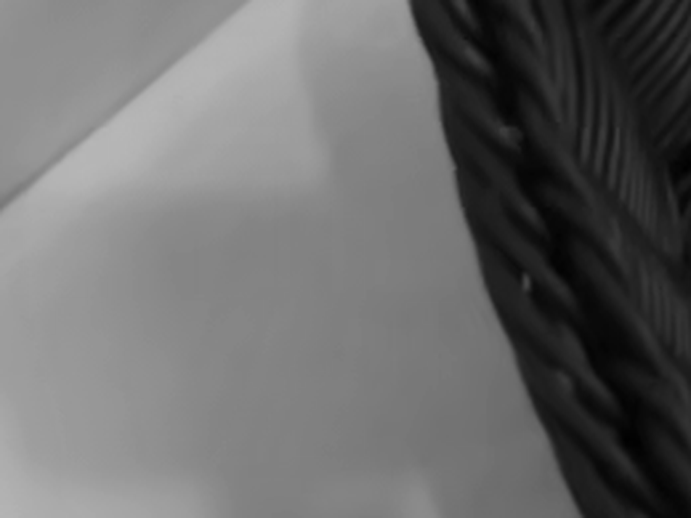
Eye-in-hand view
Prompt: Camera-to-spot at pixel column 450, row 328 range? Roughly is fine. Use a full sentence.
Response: Relative to the camera, the spot at pixel column 450, row 328 sits at a depth of 12 inches.

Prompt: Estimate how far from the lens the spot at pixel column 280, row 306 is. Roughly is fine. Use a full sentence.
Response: The camera is separated from the spot at pixel column 280, row 306 by 12 inches.

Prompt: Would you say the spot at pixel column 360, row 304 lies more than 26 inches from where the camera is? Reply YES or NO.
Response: NO

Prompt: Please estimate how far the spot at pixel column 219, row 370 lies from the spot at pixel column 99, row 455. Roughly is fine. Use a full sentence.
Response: The straight-line distance between the spot at pixel column 219, row 370 and the spot at pixel column 99, row 455 is 1 inch.

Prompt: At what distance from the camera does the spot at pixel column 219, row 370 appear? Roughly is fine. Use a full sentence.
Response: The spot at pixel column 219, row 370 lies at roughly 12 inches from the camera.

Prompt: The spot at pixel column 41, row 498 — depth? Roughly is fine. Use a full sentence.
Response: The distance from the camera to the spot at pixel column 41, row 498 comes out to 12 inches.

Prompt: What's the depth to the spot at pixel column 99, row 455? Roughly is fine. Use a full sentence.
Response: Relative to the camera, the spot at pixel column 99, row 455 sits at a depth of 12 inches.

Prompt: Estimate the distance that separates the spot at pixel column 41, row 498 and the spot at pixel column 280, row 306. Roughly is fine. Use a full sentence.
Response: As the crow flies, the spot at pixel column 41, row 498 to the spot at pixel column 280, row 306 is 2 inches.

